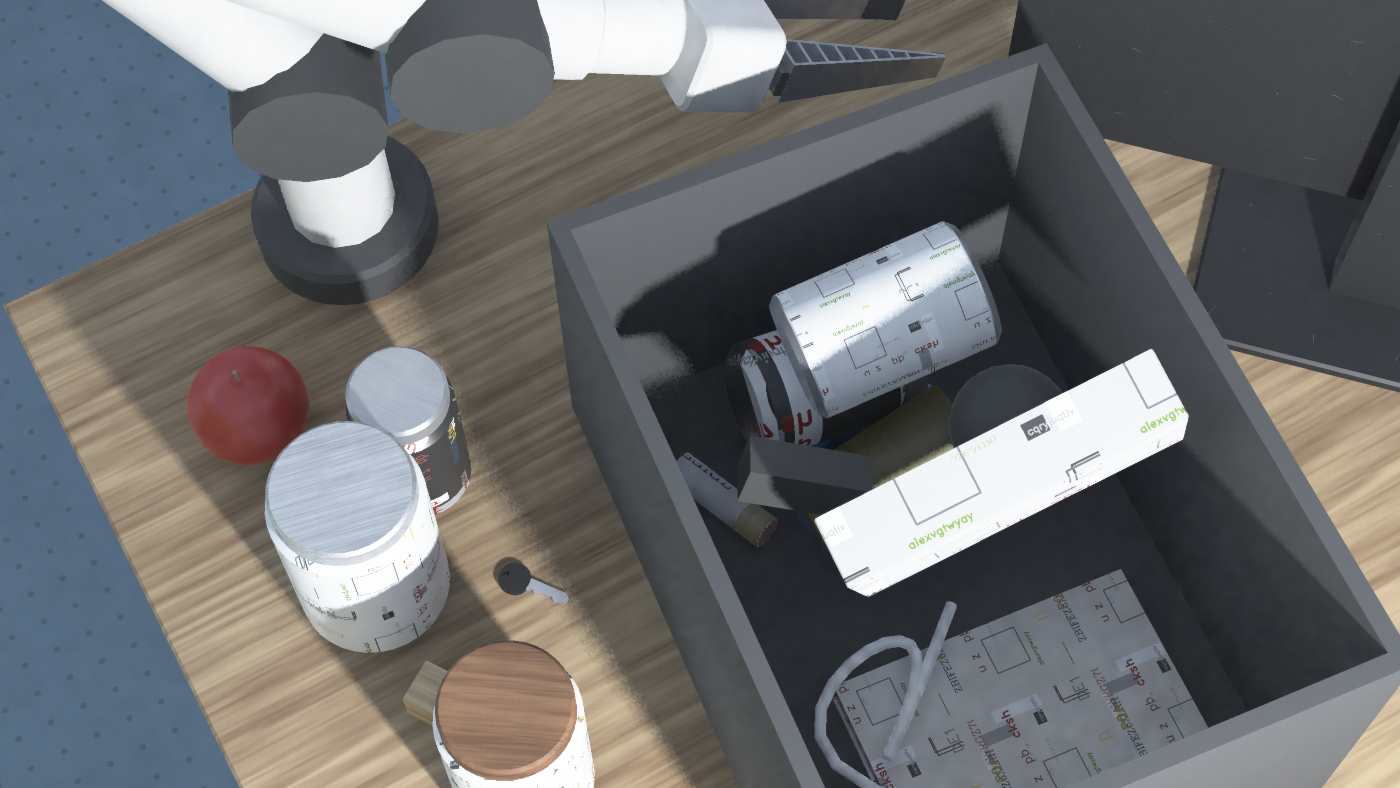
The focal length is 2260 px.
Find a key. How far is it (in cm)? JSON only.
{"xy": [525, 582], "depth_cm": 135.6}
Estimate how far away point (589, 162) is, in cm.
149.7
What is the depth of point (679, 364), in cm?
140.0
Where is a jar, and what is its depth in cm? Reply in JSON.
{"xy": [414, 416], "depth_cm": 128.4}
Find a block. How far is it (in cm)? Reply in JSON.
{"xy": [800, 476], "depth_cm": 119.1}
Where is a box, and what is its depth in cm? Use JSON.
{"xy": [1005, 475], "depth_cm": 112.2}
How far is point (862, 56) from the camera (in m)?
1.339
